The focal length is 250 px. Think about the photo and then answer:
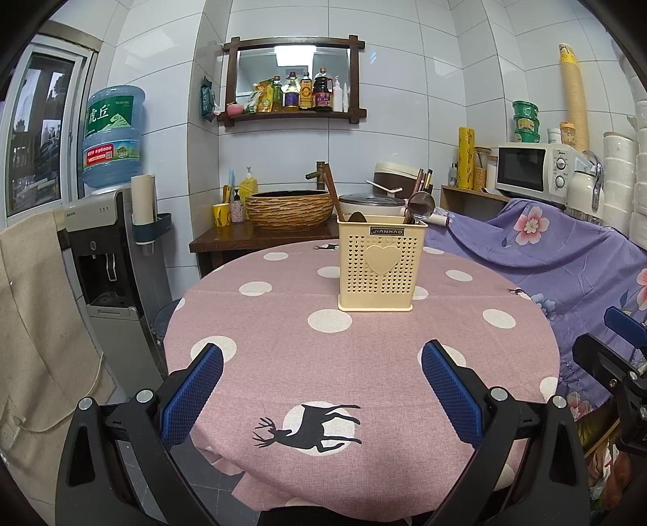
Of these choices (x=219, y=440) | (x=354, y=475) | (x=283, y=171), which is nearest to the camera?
(x=354, y=475)

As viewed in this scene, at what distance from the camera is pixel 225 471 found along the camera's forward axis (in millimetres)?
193

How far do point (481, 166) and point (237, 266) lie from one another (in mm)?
1320

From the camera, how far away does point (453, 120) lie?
118.1cm

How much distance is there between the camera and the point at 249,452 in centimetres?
18.1

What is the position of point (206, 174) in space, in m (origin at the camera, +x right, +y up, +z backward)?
(-0.549, 0.456, -1.012)

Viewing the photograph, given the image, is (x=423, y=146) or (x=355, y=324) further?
(x=423, y=146)

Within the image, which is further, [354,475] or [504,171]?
[504,171]

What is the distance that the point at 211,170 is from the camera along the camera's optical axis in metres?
1.075

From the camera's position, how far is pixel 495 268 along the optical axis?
73.5 centimetres

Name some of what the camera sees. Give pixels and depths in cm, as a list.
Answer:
- cream holder [380, 269]: 39.3 cm

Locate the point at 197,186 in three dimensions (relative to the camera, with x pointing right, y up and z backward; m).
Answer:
(-0.538, 0.367, -0.922)

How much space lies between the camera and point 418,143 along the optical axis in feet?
4.049

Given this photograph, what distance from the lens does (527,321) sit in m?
0.353

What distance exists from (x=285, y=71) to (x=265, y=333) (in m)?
1.376

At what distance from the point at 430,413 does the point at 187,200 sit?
1.015m

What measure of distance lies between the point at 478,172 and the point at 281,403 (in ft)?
4.664

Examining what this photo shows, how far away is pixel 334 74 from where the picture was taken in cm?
105.5
